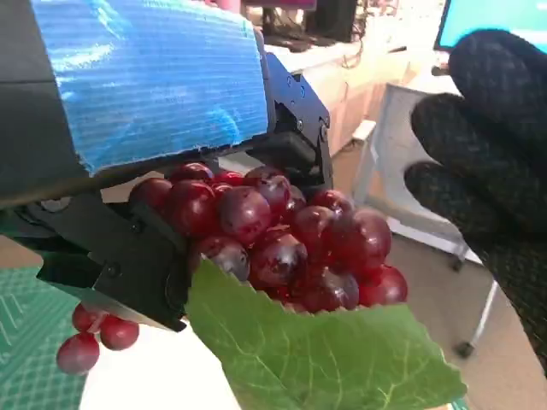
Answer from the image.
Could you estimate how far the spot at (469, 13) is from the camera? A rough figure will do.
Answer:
roughly 3ft
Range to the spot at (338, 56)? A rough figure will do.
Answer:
roughly 6ft
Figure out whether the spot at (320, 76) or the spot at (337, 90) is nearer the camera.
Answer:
the spot at (320, 76)
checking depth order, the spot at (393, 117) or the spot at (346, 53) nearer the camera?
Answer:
the spot at (393, 117)
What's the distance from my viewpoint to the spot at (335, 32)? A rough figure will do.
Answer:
roughly 7ft
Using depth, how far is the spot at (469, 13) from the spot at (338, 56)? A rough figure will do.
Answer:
roughly 3ft
